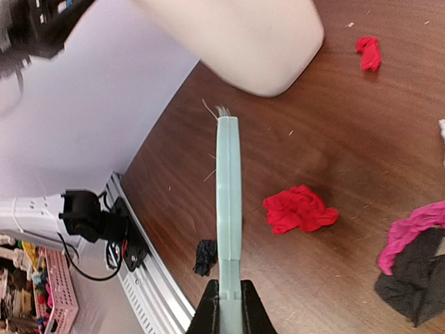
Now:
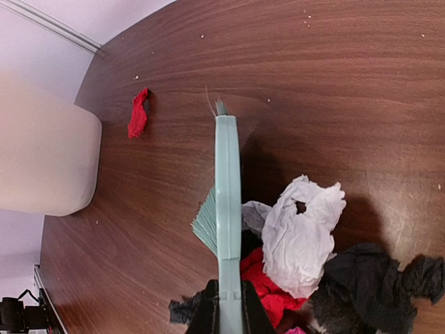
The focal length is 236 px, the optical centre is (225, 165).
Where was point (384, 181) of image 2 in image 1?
out of view
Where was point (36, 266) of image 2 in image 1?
[115, 174]
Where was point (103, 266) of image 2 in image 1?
[295, 178]
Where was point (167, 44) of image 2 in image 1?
[385, 12]
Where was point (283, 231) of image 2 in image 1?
out of view
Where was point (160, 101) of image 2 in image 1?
[392, 53]
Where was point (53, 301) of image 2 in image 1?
[141, 215]
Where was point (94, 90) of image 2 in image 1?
hidden
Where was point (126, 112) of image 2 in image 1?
[341, 47]
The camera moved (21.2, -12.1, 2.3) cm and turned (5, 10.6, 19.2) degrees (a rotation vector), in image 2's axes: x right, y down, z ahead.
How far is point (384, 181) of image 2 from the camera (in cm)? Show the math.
In image 1: out of view, so can't triangulate
Depth by eye ≈ 12.9 cm
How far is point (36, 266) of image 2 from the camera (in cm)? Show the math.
In image 1: (115, 174)
Lens distortion: too large to triangulate
Depth by eye ≈ 52.8 cm
